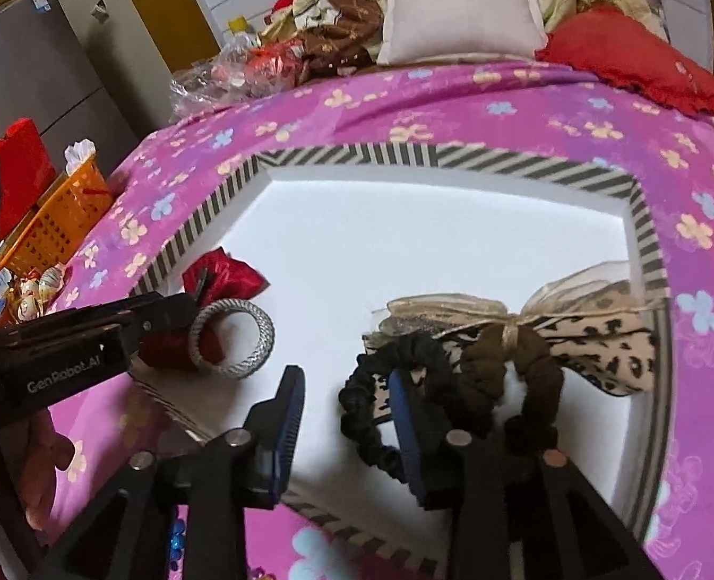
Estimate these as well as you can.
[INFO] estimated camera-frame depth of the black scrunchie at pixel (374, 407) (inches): 5.4
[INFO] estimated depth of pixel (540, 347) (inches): 4.4
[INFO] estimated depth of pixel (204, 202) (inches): 10.0
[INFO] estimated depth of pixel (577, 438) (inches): 4.2
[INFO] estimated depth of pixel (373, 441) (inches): 5.0
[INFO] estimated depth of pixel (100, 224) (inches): 18.7
